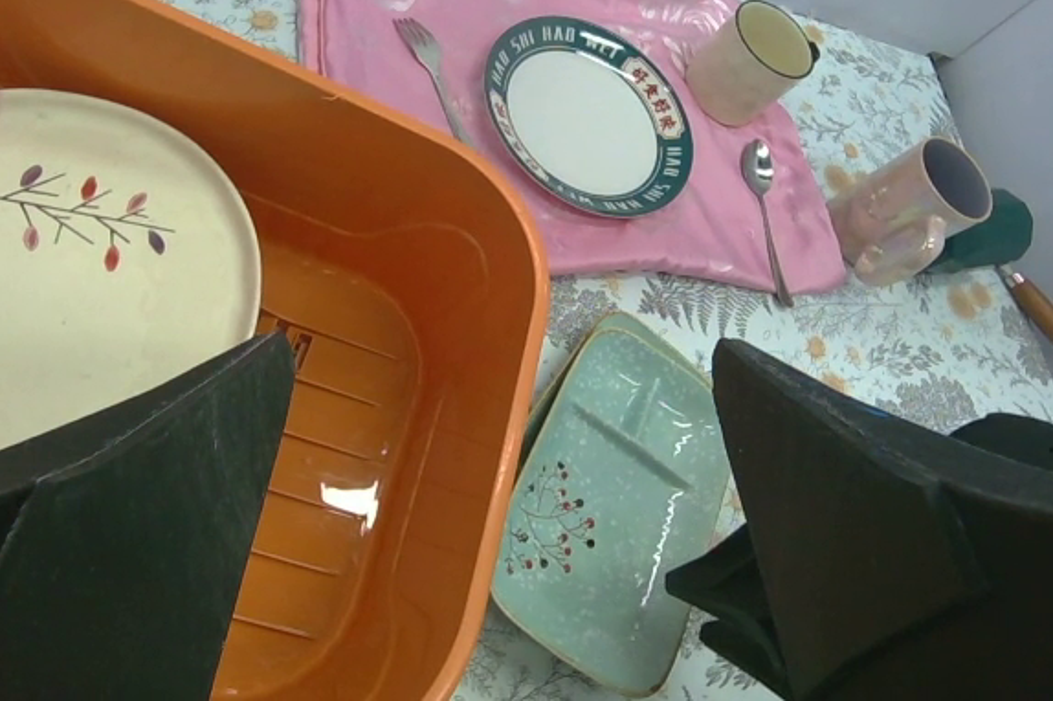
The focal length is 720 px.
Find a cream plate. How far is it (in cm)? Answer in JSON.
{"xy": [99, 252], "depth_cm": 33.4}
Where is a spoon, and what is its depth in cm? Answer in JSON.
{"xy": [754, 158], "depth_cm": 68.1}
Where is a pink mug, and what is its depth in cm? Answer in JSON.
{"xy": [894, 222], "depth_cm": 63.8}
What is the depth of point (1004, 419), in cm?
28.2
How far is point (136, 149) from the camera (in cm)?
35.8
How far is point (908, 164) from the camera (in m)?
0.624
